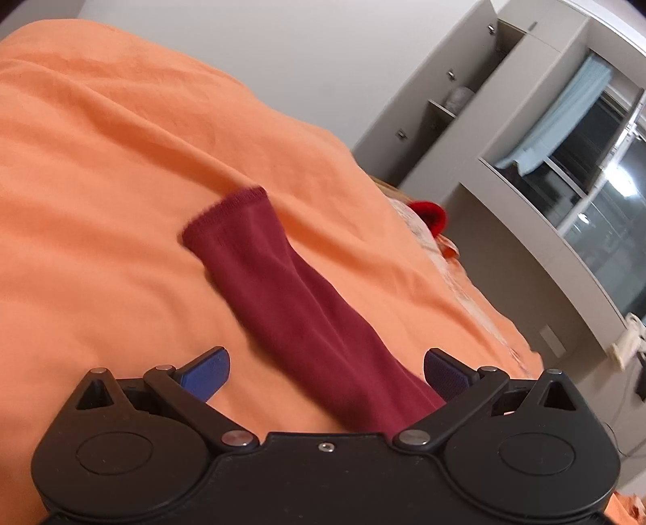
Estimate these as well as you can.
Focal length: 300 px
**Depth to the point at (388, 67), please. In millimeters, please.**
1345

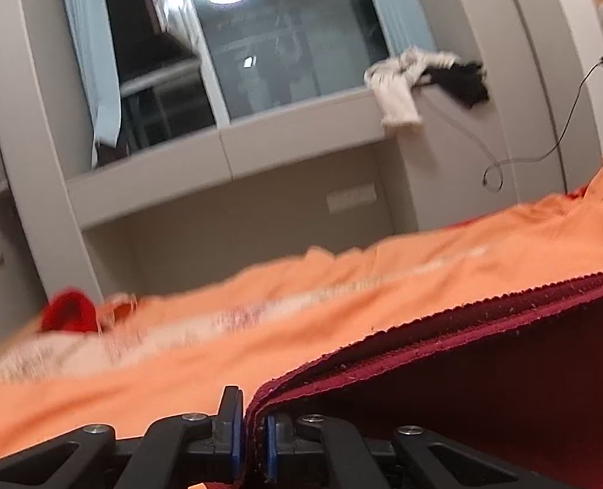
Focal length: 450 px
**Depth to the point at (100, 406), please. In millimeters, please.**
448

